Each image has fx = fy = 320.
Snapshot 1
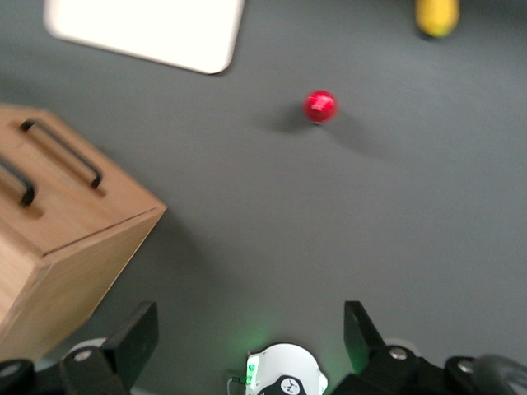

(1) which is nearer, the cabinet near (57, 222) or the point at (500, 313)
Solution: That's the cabinet near (57, 222).
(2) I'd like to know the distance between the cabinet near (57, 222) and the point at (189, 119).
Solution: It's about 30.9 centimeters.
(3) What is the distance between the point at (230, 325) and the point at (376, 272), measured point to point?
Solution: Straight line: 34.5 centimeters.
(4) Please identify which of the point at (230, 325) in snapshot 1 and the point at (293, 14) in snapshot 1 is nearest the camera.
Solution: It's the point at (293, 14) in snapshot 1.
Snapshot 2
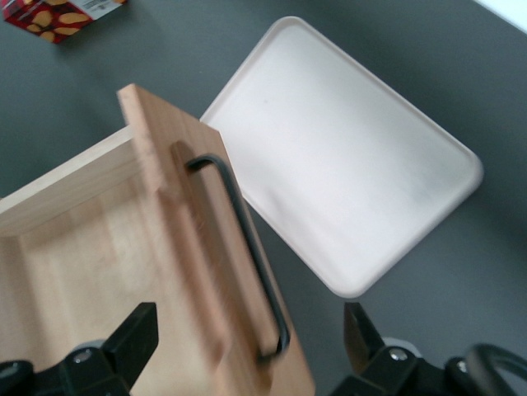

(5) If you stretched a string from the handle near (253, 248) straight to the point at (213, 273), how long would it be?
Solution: Close to 3.1 centimeters.
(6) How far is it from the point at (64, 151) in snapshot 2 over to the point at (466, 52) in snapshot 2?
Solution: ~75.0 centimeters
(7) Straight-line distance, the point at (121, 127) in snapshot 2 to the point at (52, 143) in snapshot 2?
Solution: It comes to 19.0 centimeters.
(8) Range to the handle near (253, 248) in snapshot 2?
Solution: Maybe 21.7 centimeters.
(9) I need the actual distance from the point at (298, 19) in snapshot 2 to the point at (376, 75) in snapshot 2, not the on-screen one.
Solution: roughly 15.8 centimeters
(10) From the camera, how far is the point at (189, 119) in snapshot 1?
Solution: Its depth is about 64.2 centimeters.
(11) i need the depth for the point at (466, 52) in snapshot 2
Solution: 43.2 centimeters or so.
